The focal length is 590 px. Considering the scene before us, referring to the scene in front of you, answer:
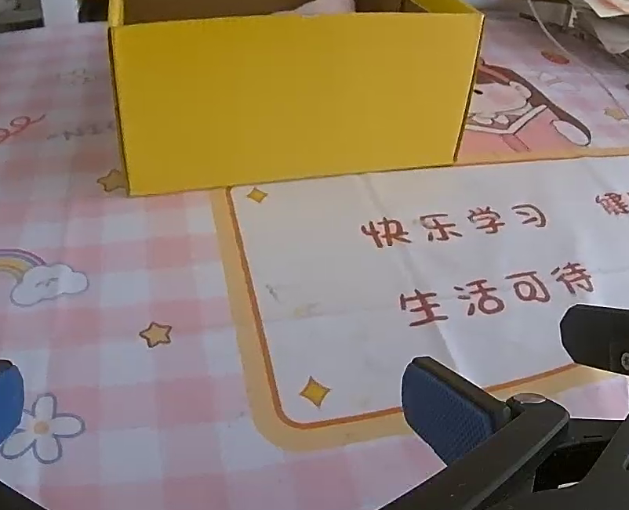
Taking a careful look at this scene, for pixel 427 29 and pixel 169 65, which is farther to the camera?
pixel 427 29

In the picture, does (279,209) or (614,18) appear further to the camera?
(614,18)

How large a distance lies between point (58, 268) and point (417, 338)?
0.205 meters

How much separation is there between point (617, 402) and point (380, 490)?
5.59 inches

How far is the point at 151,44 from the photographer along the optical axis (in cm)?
30.3

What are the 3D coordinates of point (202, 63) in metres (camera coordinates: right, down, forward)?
(-0.062, -0.111, 0.320)

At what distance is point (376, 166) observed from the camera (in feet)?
1.349

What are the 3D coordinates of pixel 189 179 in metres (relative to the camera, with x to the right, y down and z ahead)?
(-0.081, -0.049, 0.373)

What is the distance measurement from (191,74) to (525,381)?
251 millimetres

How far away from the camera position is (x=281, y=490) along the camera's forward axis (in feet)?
0.764

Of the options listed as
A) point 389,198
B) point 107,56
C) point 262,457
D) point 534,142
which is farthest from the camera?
point 107,56

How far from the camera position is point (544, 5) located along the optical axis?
0.727m

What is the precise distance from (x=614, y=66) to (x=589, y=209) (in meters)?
0.365

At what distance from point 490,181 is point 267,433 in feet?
0.864

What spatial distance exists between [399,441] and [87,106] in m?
0.373

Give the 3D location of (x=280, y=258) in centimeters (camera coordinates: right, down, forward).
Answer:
(-2.0, 0.2, 34.0)

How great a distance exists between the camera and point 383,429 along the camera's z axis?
0.260 m

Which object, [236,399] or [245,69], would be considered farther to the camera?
[245,69]

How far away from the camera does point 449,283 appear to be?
0.337 metres

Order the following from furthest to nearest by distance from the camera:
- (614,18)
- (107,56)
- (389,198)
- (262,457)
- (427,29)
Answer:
(614,18)
(107,56)
(389,198)
(427,29)
(262,457)

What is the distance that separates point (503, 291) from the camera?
0.336 meters

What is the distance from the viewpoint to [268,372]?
0.916ft

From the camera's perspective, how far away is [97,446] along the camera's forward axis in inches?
9.29
